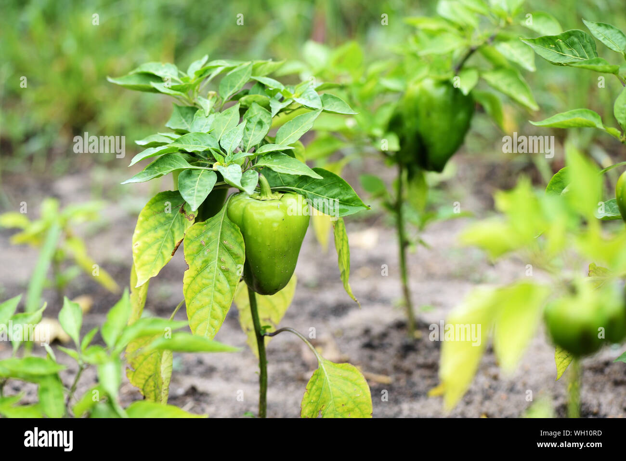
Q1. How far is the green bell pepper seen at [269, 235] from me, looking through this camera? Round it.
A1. approximately 64cm

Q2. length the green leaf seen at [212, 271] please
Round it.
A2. approximately 10cm

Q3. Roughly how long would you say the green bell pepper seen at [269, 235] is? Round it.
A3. approximately 10cm

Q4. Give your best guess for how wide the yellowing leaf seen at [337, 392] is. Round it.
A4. approximately 6cm

